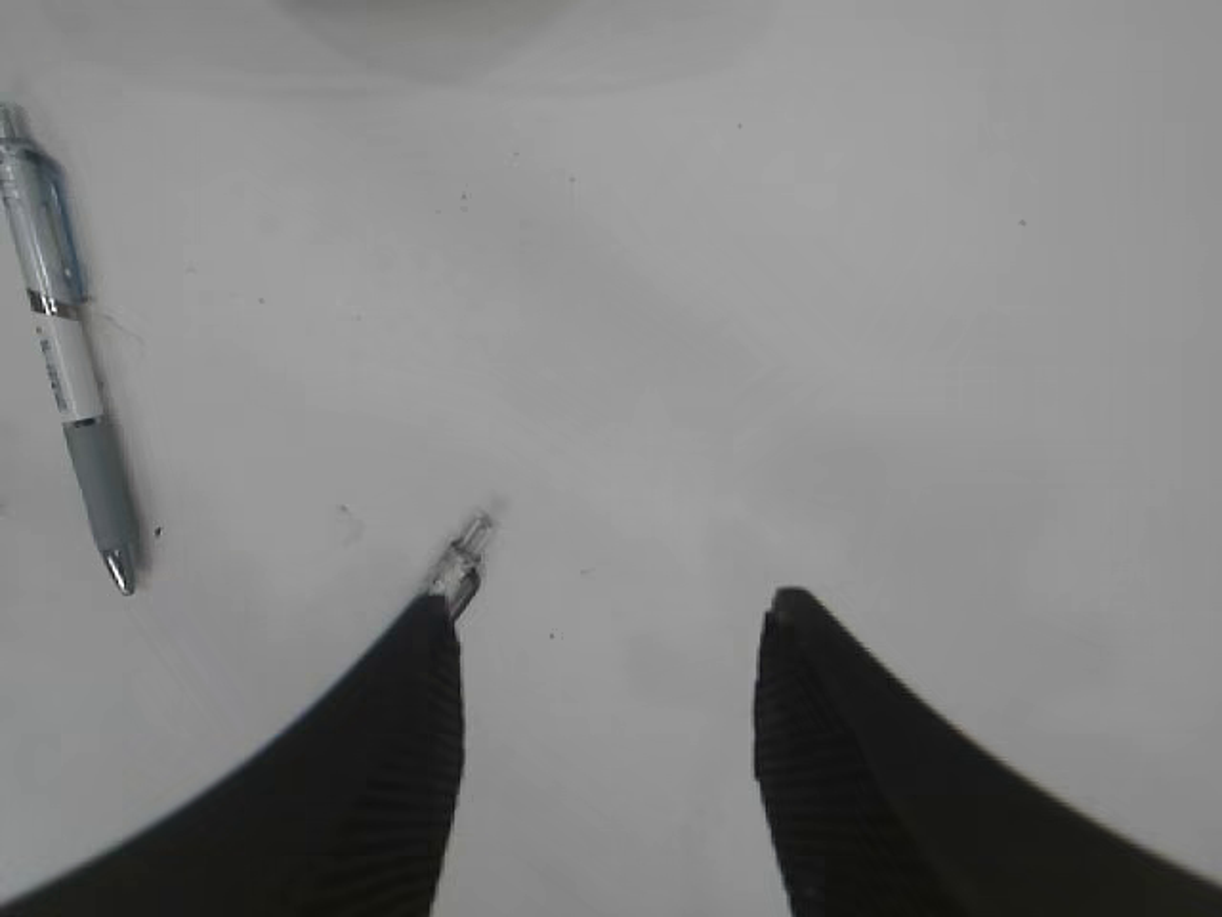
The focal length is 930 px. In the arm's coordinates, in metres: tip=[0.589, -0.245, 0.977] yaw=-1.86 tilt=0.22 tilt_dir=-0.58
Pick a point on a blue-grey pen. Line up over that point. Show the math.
Blue-grey pen: pixel (31, 180)
Going straight down, the gripper lands at: (556, 377)
Error right in the picture ≈ -0.151 m
Error up in the picture ≈ 0.059 m
Picture right, in the arm's axes = (cos(yaw), sin(yaw)) = (cos(-1.86), sin(-1.86)) = (-0.285, -0.958)
Picture up, in the arm's axes = (-sin(yaw), cos(yaw)) = (0.958, -0.285)
Move = error right × picture right + error up × picture up = -0.151 × (-0.285, -0.958) + 0.059 × (0.958, -0.285) = (0.100, 0.128) m
Target = tip + move = (0.589, -0.245) + (0.100, 0.128) = (0.689, -0.117) m
Length of the move = √(0.100² + 0.128²) = 0.162 m
Lined up to begin with (within 0.02 m)? 0.162 ≥ 0.02, so no
